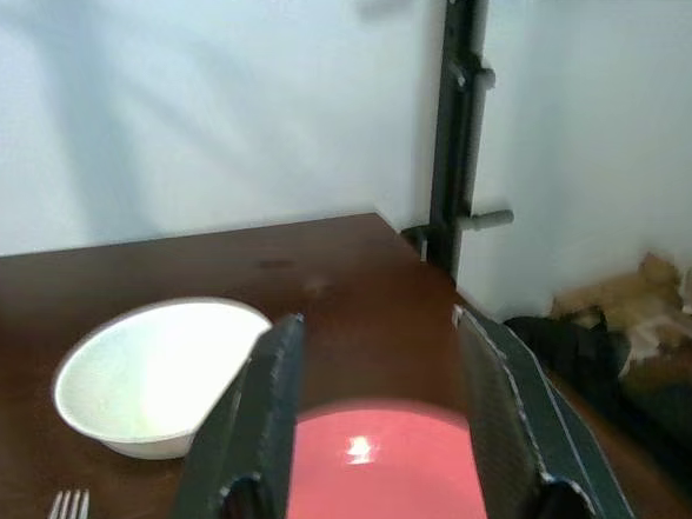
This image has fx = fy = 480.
Input: If I'm looking through this camera, how far away is the spot at pixel x=603, y=501 in centimetres?
Output: 6.5 cm.
Input: Judge whether the spot at pixel x=518, y=513 lies more than 10 cm away from the camera.
Output: No.
Input: The spot at pixel x=472, y=365 and the spot at pixel x=531, y=516: which is further from the camera?
Output: The spot at pixel x=472, y=365.
Input: Could you estimate how far the spot at pixel x=544, y=448 is from the camera in centimetres?
Output: 6.8 cm.
Input: Judging by depth only, is the spot at pixel x=393, y=98 nearer to the viewer than the spot at pixel x=585, y=485?
Output: No.
